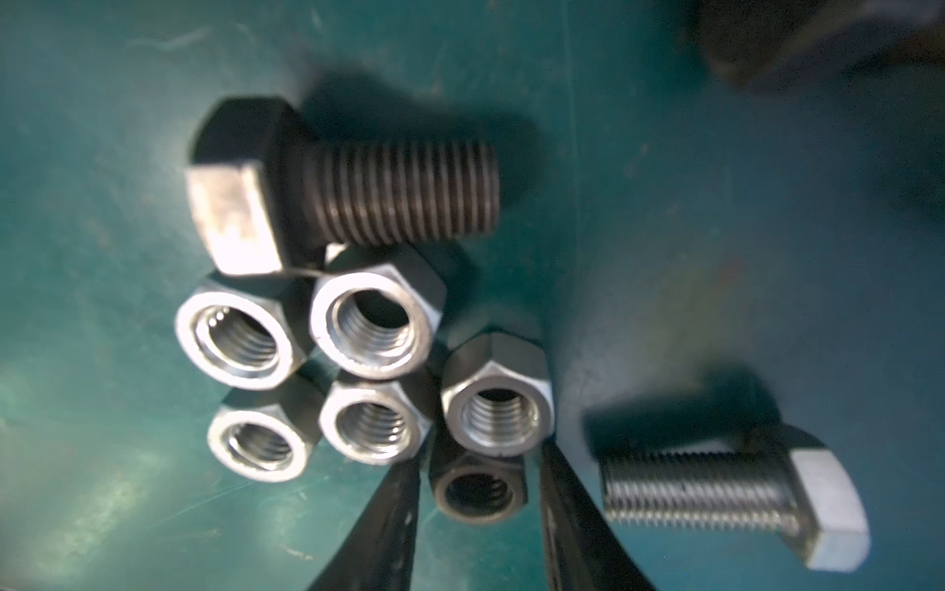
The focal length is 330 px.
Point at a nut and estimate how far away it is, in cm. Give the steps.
Position in the image: (496, 382)
Opposite edges: (489, 333), (503, 455)
Apparent span = √((503 - 489)² + (455 - 333)²) = 123 px
True span ≈ 2.6 cm
Depth = focal length · true span / apparent span = 330 · 2.6 / 123 = 7.0 cm
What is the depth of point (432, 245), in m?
0.067
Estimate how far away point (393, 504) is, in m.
0.071
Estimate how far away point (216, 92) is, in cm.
5.7
